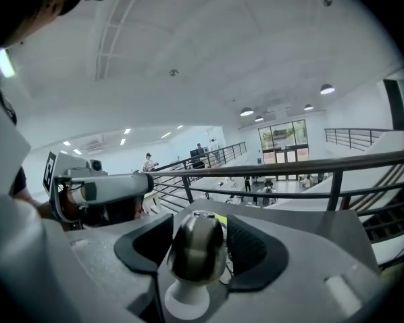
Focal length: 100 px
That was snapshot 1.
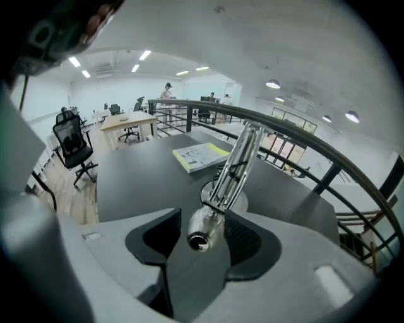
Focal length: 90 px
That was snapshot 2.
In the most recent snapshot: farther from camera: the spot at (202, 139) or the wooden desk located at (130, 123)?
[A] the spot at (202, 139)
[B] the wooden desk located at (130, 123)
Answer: B
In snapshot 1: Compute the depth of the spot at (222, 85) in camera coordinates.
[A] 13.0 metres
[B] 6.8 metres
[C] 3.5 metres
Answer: C
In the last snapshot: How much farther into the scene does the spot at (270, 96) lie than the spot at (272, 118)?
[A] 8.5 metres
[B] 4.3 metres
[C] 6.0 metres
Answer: B
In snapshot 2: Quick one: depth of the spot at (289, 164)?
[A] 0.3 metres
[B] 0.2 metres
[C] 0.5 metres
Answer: C
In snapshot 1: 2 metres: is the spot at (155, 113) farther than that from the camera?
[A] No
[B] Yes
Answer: B
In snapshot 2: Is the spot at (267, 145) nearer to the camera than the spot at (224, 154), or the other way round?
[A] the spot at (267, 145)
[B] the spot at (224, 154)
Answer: B
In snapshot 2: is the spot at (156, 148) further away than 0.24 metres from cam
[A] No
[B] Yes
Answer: B
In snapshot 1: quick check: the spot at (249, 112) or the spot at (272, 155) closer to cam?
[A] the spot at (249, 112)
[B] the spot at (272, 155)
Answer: A
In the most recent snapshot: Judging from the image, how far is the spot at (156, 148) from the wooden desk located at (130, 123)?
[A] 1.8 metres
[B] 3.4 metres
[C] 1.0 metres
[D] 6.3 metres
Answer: C
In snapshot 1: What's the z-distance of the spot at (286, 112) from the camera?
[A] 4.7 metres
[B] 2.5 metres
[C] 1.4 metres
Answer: A
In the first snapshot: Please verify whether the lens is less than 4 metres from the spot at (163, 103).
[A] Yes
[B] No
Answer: A
